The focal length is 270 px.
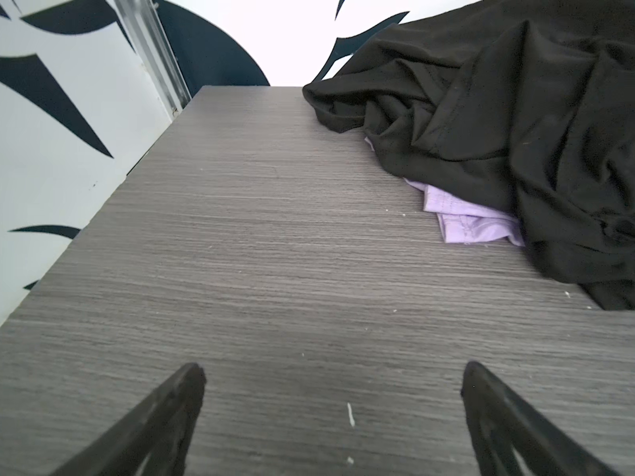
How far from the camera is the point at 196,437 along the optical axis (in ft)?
0.475

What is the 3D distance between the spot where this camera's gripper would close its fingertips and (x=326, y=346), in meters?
0.073

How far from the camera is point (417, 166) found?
0.734ft

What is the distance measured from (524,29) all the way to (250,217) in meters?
0.253

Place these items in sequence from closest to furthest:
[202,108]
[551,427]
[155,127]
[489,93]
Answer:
1. [551,427]
2. [489,93]
3. [202,108]
4. [155,127]

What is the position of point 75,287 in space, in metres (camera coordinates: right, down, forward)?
(-0.183, 0.035, 0.211)

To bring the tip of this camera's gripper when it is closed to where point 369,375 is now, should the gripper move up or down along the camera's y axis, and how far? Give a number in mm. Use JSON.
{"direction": "down", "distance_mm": 27}

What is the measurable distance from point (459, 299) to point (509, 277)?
42 mm

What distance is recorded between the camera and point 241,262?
0.694ft

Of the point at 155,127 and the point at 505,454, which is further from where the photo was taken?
the point at 155,127

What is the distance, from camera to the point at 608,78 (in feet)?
0.499

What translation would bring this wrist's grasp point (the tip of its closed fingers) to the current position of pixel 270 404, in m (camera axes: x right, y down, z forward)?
(-0.029, 0.038, 0.055)

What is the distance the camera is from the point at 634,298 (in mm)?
158

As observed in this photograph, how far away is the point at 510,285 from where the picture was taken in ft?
0.591

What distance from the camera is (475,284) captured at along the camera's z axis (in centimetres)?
18.2

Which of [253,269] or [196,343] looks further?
[253,269]

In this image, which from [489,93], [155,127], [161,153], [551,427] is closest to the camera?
[551,427]

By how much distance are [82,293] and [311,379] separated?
0.183 meters

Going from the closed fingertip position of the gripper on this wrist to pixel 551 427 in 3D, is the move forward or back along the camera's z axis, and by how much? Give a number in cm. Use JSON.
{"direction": "back", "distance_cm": 2.9}

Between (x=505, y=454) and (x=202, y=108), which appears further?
(x=202, y=108)

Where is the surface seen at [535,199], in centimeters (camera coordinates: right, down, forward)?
(14.6, -2.4, 17.0)

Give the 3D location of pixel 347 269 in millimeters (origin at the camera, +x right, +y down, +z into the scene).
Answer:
(23, 21, 199)

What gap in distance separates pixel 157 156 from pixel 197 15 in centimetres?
22.1

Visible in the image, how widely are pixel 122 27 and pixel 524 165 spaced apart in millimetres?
498

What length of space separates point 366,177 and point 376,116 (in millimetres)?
70

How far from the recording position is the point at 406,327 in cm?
16.9

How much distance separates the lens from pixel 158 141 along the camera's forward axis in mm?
329
